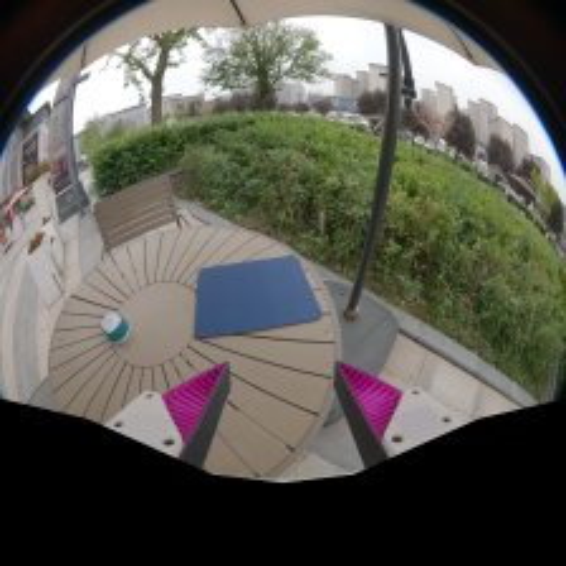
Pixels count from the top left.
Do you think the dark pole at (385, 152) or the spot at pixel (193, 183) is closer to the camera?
The dark pole at (385, 152).
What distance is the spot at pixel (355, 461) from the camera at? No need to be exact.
About 28 inches.
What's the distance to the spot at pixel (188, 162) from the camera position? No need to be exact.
About 91 inches.
